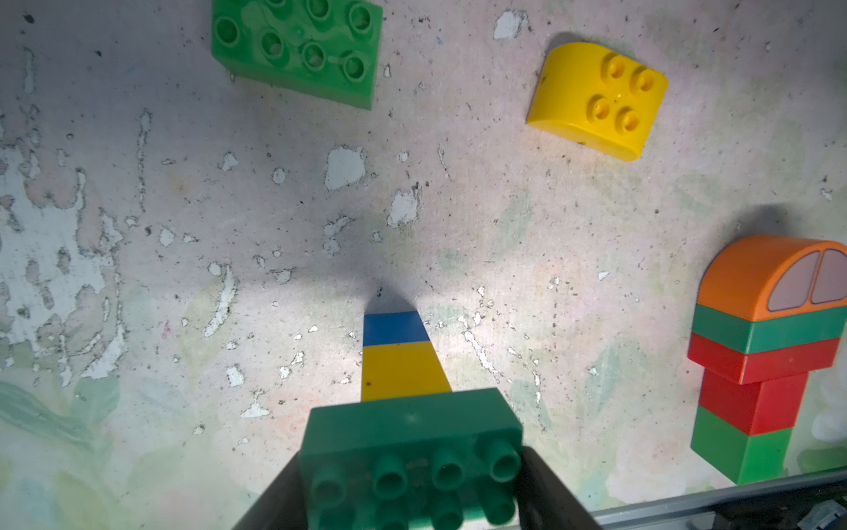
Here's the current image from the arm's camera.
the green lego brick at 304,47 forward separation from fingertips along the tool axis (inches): 3.3
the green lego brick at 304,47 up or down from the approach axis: up
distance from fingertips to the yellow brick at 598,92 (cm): 16.2
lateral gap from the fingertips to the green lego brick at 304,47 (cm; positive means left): +4.4
